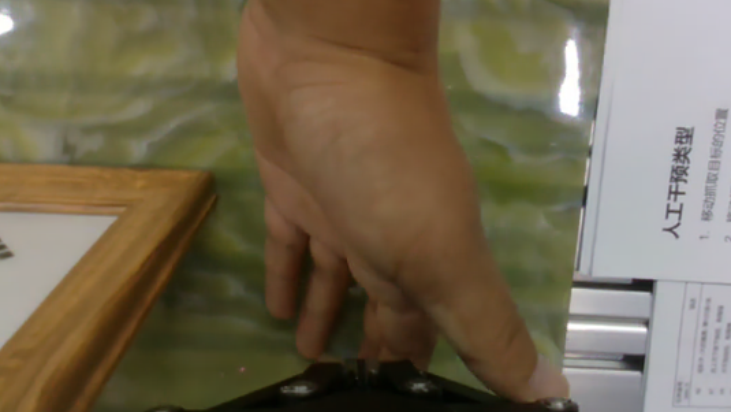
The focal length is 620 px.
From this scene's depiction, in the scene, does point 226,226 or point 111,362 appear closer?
point 111,362

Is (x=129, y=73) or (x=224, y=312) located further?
(x=224, y=312)

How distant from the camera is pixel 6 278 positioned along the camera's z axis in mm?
208

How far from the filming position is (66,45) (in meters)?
0.27

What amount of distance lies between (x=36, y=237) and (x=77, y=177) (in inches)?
1.69

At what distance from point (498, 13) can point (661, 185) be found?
0.350ft

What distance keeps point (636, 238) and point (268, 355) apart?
0.591ft

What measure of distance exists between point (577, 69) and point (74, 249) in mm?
216

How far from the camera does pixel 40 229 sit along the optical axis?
241 millimetres

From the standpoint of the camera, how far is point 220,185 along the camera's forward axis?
28.3 cm

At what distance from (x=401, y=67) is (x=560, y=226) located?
0.16m

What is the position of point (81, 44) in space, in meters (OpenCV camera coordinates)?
(-0.124, -0.071, 0.272)

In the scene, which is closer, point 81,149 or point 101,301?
point 101,301

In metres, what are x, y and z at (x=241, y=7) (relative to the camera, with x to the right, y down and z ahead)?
(-0.054, -0.086, 0.267)

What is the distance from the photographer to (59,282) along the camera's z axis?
0.661 ft

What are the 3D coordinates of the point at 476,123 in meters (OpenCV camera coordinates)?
(0.049, -0.037, 0.274)

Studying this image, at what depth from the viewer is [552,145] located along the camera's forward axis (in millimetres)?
275

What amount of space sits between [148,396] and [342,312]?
0.342 ft

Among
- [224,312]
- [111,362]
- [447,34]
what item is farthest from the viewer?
[224,312]

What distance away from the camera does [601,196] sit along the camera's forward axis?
279 mm

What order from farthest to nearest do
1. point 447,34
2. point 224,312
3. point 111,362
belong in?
1. point 224,312
2. point 447,34
3. point 111,362

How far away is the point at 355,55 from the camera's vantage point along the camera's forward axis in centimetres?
15.2

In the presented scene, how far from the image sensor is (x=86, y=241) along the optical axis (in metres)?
0.23
